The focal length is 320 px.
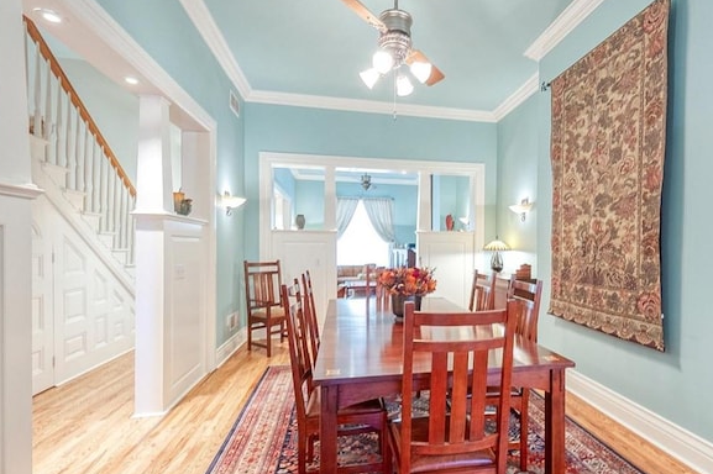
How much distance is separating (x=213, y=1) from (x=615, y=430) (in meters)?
4.32

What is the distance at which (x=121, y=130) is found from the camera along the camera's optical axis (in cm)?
460

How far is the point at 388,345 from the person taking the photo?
1647mm

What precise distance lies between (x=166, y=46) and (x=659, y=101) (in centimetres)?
325

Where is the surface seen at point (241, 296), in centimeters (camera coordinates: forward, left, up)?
(402, 145, -75)

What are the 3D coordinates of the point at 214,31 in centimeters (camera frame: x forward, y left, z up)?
(287, 130, 188)

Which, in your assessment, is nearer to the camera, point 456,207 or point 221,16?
point 221,16

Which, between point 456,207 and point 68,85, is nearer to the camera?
point 68,85

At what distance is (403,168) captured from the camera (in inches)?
182

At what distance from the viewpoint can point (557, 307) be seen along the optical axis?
2.85 meters

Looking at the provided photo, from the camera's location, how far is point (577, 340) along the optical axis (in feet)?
8.93

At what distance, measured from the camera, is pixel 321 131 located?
438 centimetres

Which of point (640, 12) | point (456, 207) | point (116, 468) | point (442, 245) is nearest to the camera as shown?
point (116, 468)

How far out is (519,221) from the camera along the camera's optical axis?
4.23 metres

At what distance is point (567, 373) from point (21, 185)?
12.1 feet

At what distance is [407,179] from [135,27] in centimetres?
732

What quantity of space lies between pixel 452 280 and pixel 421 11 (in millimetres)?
3411

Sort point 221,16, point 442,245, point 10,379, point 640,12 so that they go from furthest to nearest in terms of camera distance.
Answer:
point 442,245, point 221,16, point 640,12, point 10,379

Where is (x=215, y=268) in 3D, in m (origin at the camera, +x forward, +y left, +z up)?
(3.14, 1.39, -0.31)

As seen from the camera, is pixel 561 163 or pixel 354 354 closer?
pixel 354 354

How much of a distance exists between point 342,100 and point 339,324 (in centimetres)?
332

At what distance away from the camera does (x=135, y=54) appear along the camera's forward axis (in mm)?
1859

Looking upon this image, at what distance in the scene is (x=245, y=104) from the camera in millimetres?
4169
